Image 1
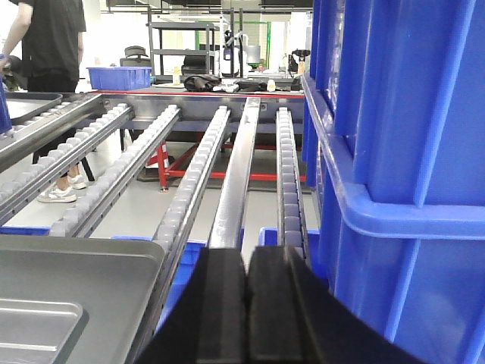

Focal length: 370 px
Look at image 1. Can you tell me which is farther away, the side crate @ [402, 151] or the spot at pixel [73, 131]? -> the spot at pixel [73, 131]
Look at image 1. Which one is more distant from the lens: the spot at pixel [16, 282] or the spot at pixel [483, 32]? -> the spot at pixel [16, 282]
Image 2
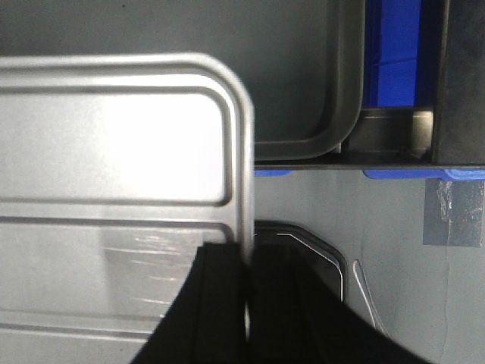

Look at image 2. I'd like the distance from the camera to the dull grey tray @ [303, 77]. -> about 251 mm
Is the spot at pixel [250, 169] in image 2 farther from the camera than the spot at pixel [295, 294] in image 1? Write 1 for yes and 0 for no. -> 1
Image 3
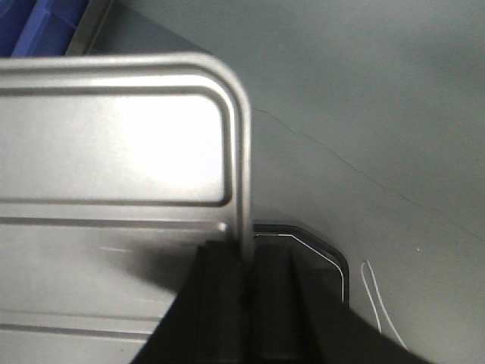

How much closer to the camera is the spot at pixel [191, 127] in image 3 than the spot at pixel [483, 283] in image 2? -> 572 mm
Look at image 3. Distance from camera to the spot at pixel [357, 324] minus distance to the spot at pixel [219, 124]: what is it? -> about -37 mm
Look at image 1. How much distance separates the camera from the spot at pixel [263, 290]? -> about 91 mm
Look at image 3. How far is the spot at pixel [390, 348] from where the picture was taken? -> about 65 mm
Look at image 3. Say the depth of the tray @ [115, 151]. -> about 115 mm
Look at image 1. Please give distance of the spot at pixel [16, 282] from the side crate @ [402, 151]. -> about 404 mm
